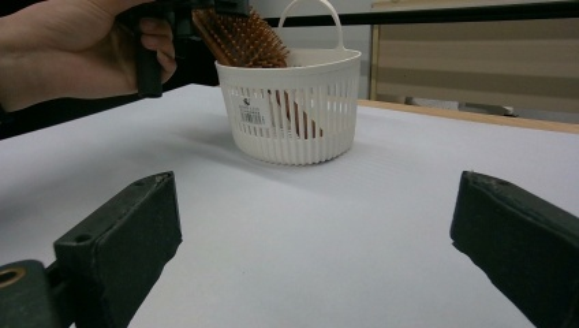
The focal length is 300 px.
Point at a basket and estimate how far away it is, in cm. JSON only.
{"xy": [292, 104], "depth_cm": 27.7}
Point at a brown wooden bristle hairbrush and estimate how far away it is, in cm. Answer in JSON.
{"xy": [242, 40], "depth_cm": 32.9}
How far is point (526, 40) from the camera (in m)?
1.073
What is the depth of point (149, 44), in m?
0.302
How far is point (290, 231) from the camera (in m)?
0.225
